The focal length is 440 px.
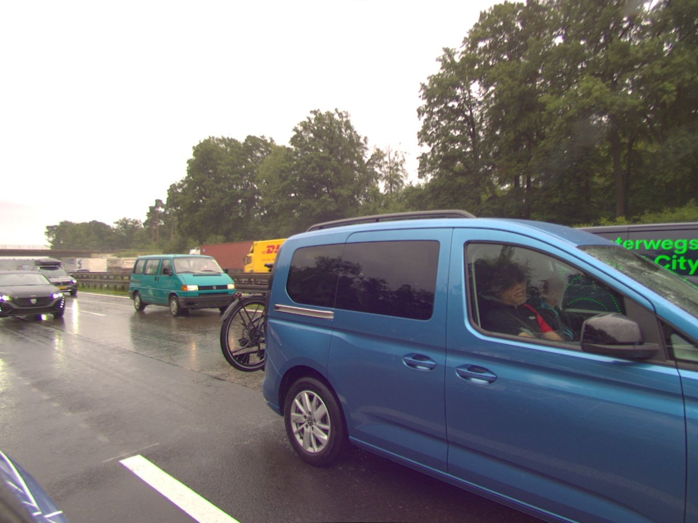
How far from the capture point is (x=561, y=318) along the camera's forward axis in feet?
10.6

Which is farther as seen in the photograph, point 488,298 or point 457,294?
point 457,294

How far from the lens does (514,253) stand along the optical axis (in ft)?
7.51

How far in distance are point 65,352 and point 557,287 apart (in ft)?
27.6

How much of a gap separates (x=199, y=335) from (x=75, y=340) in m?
4.27

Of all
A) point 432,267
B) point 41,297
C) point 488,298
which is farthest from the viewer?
point 41,297

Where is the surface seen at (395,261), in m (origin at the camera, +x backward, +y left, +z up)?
(-2.82, -0.30, 0.00)

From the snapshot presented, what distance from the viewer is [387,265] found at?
2.86 meters

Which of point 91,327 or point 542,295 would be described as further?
point 91,327

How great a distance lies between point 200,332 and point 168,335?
3.06ft

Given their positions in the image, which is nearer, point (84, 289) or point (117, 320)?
point (117, 320)

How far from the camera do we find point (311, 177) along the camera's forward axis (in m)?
61.0

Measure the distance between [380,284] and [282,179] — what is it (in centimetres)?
6439

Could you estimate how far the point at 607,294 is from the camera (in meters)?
1.98

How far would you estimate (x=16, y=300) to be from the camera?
1289cm

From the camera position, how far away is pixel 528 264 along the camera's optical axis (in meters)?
2.26

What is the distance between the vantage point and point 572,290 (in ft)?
6.85

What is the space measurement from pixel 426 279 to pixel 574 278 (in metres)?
0.92

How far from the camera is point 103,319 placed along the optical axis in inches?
515

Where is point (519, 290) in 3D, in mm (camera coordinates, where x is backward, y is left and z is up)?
(-2258, -899, -144)

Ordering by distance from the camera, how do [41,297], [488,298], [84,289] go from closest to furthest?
[488,298] → [41,297] → [84,289]

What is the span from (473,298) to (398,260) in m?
0.52

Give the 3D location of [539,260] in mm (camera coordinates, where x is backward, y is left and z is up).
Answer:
(-2240, -997, 5)
